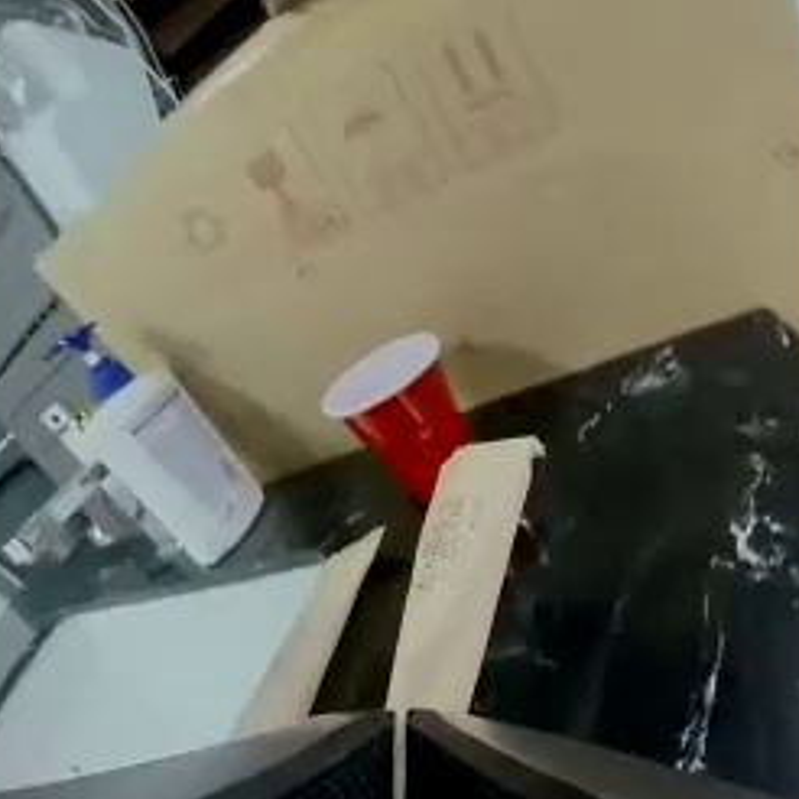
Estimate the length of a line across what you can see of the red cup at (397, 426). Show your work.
Physical span ≈ 5.7 cm
Edge pixels: (370, 454), (446, 378)
Span in pixels = √((446 − 370)² + (454 − 378)²) = 107 px
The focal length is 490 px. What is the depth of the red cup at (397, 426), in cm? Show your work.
Depth = focal length × physical span / span in pixels = 490 × 5.7 / 107 = 26.1 cm
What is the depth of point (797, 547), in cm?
14.8
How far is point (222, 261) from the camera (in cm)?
29.1
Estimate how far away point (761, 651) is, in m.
0.131
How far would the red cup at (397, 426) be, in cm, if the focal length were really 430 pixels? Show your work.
Depth = focal length × physical span / span in pixels = 430 × 5.7 / 107 = 22.9 cm
